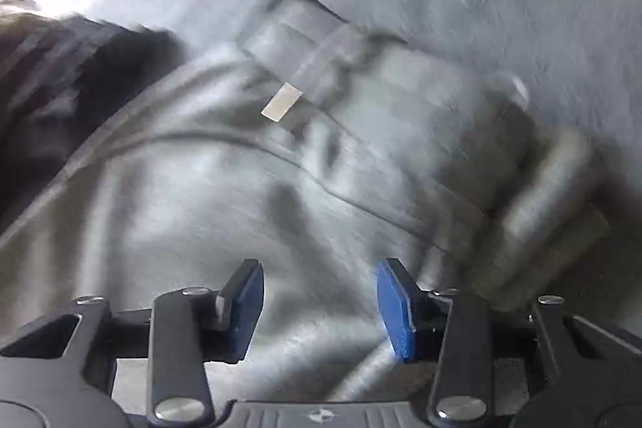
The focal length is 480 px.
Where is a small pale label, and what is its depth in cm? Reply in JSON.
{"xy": [280, 104], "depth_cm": 23.0}
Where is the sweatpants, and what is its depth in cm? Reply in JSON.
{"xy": [210, 217], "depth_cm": 22.1}
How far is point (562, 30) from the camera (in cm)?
22.7
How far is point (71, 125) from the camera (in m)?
0.34
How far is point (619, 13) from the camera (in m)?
0.22
